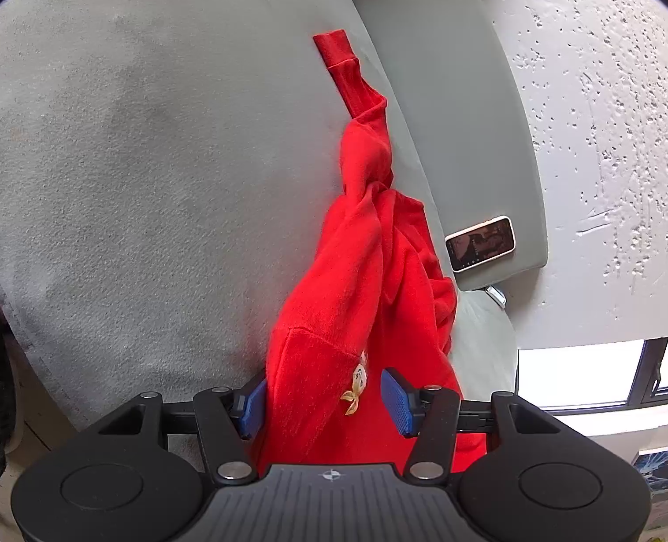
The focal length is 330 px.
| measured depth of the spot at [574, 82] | 508 mm |
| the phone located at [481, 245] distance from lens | 633 mm |
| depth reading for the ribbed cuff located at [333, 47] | 298 mm |
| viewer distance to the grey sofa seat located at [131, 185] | 105 mm |
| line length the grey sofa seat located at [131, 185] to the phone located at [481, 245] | 652 mm |
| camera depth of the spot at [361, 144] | 287 mm |
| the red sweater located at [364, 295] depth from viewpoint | 182 mm |
